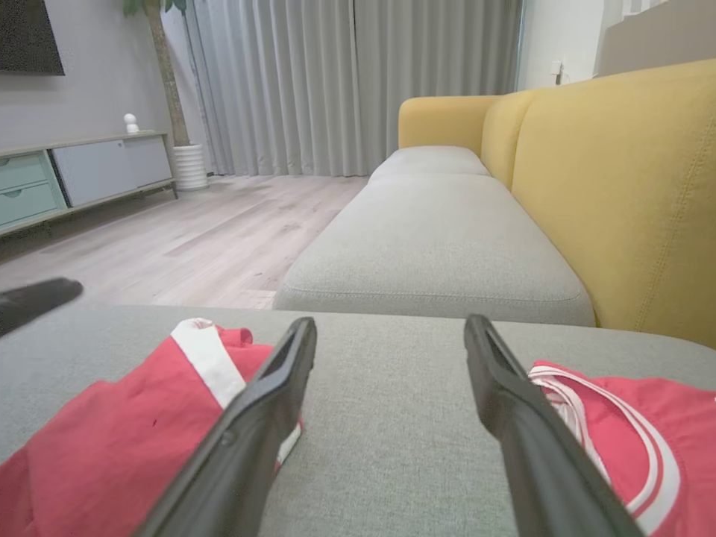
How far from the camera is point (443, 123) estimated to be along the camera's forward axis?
8.509 ft

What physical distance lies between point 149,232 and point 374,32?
8.177 ft

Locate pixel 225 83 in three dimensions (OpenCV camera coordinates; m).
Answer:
(-1.239, -1.732, 3.676)

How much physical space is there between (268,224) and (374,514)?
6.961 ft

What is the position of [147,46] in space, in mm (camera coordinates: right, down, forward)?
(-1658, -1748, 3101)

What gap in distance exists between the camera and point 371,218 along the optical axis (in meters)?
0.91

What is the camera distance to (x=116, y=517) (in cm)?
17.8

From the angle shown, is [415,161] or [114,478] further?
[415,161]

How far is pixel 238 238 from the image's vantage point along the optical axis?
2.00m

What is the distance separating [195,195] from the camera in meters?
3.12

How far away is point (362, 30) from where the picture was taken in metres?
3.28

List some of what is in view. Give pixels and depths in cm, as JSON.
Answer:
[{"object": "garment", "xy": [117, 418], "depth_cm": 21.0}, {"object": "yellow backrest", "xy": [652, 187], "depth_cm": 48.2}]

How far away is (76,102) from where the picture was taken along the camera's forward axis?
253.8 cm

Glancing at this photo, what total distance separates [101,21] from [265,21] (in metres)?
1.29

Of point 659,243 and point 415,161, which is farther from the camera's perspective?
point 415,161

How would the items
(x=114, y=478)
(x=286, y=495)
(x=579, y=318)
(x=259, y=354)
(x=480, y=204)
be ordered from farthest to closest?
1. (x=480, y=204)
2. (x=579, y=318)
3. (x=259, y=354)
4. (x=286, y=495)
5. (x=114, y=478)

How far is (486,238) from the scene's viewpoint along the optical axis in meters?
0.73

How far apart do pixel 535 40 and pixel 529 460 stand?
3.15 m
